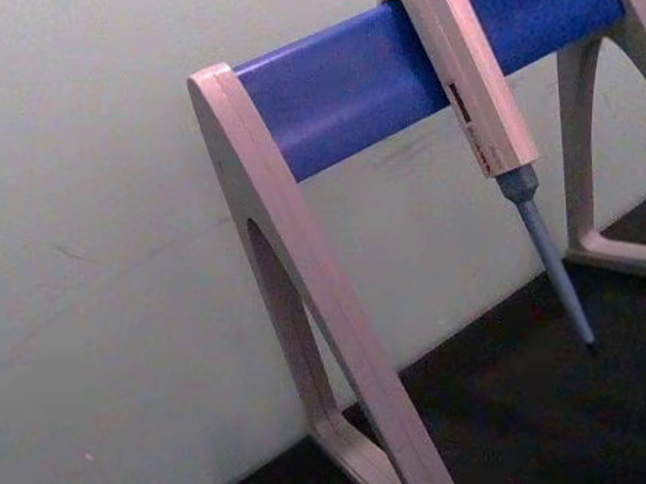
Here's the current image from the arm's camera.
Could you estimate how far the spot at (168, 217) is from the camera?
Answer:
411 mm
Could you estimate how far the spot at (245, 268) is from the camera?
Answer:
443 mm
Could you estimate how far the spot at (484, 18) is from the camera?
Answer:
329 mm
